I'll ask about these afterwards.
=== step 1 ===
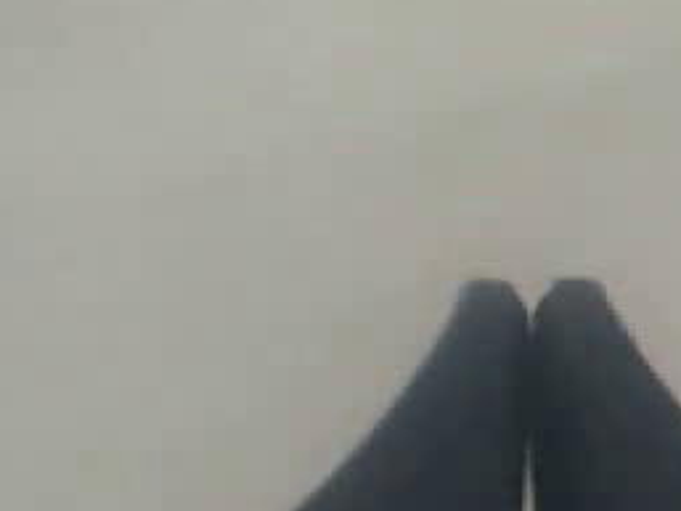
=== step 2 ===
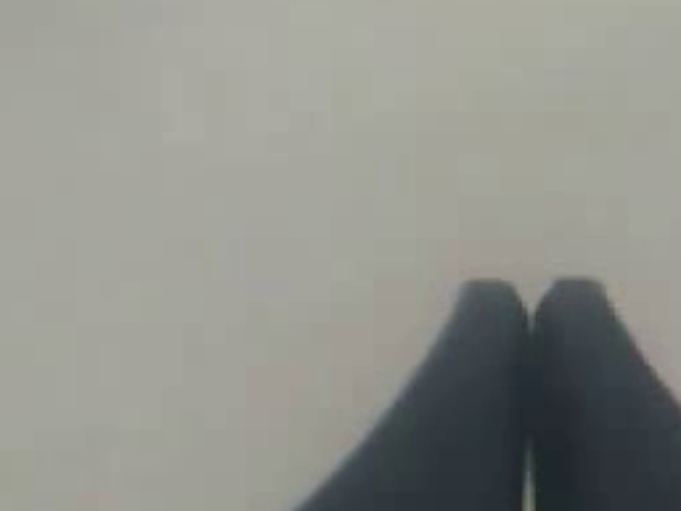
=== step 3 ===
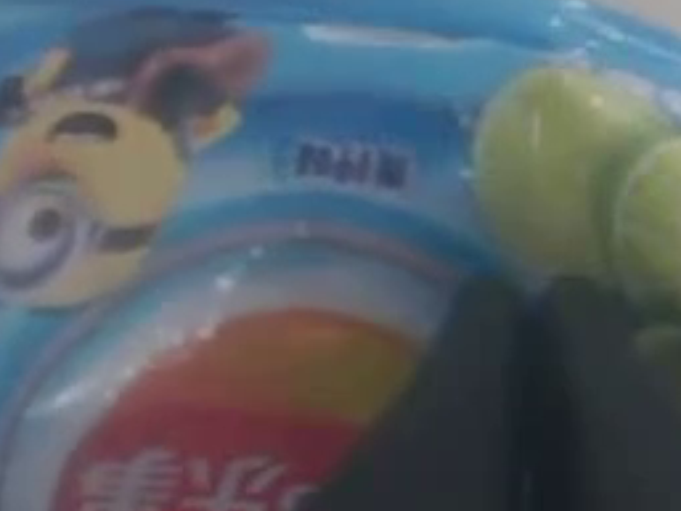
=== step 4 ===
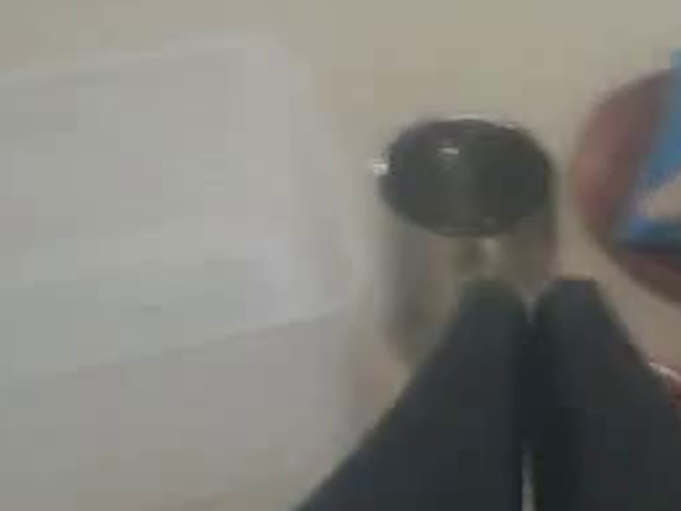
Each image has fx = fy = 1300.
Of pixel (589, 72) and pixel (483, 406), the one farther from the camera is pixel (589, 72).
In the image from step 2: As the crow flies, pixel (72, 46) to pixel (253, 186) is 5 in.
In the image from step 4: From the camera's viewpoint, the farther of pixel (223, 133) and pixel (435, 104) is pixel (435, 104).
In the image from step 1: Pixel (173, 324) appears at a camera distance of 16 in.
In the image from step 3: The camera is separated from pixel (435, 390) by 4 in.
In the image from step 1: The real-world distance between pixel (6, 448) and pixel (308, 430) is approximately 3 in.
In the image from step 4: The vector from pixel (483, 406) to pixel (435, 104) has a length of 21 in.
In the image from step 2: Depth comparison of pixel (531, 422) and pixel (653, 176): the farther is pixel (653, 176).
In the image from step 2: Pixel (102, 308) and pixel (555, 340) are 13 in apart.
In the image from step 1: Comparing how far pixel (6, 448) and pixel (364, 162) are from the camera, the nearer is pixel (6, 448).
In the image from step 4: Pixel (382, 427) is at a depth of 4 in.
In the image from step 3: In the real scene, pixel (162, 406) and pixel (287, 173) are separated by 1 in, point to point.
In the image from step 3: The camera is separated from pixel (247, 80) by 5 in.
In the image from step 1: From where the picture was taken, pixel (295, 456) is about 14 in away.
